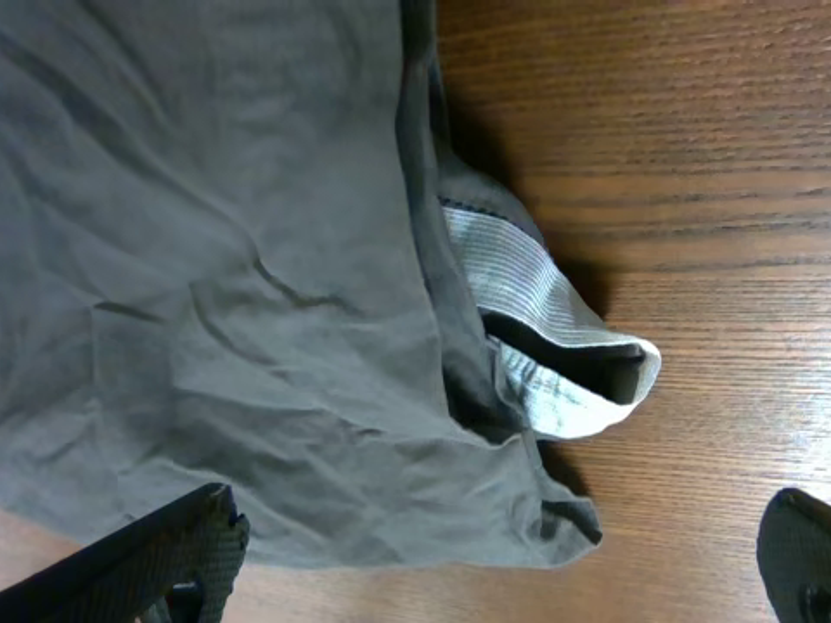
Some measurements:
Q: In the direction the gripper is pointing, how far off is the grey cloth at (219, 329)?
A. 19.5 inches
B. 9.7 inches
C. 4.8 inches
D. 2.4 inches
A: C
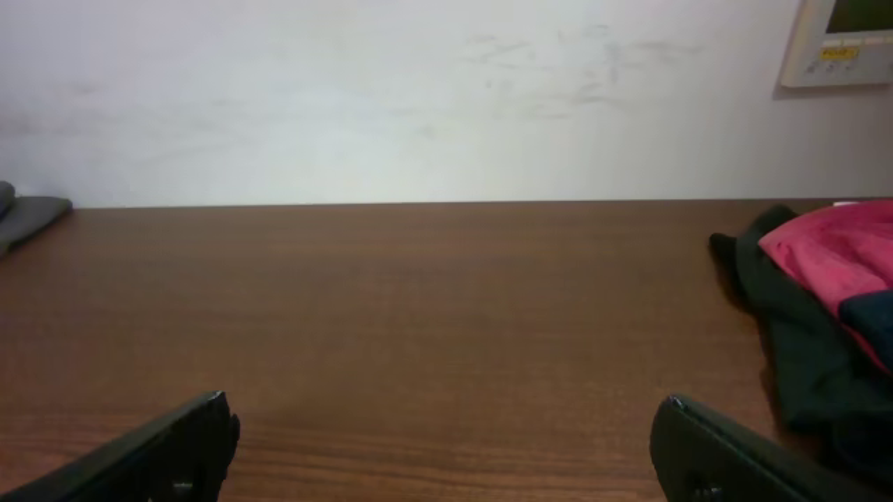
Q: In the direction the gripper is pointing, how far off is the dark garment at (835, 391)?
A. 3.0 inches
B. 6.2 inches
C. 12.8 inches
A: B
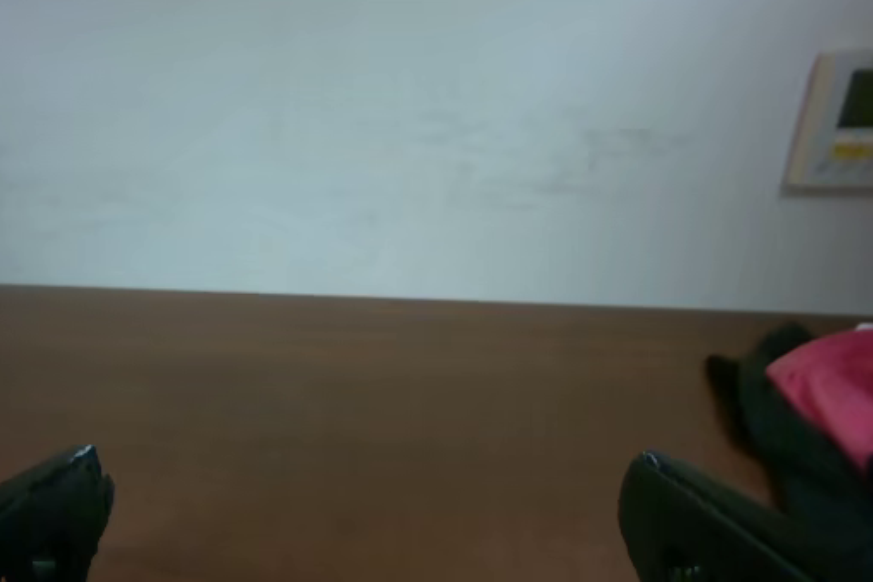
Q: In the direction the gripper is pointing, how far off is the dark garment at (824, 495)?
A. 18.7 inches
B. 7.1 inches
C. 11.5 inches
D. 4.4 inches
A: B
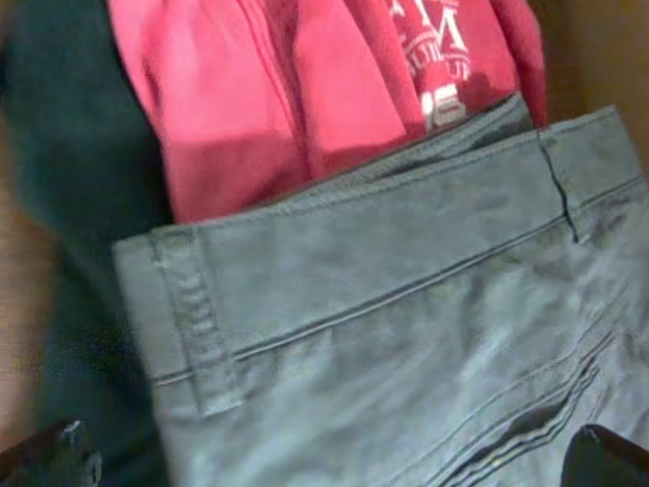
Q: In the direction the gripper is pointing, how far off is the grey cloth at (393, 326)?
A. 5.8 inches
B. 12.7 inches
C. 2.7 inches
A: C
